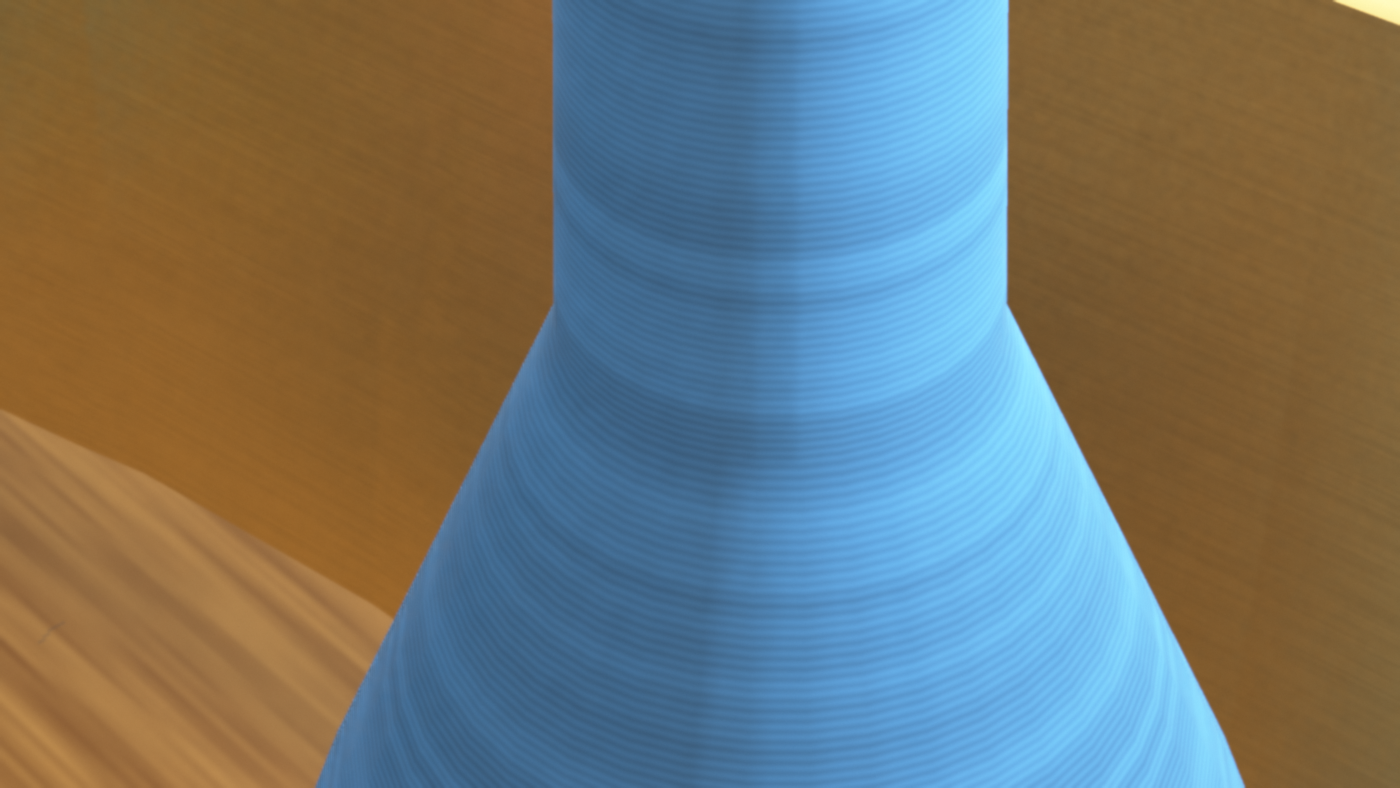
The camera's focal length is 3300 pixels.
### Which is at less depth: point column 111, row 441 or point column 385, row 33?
point column 385, row 33

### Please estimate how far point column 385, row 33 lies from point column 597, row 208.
21.8 cm

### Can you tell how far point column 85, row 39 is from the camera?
47.3 cm

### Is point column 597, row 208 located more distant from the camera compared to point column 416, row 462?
nope

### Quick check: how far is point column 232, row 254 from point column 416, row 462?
4.1 cm

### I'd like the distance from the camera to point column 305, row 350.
47.5 cm

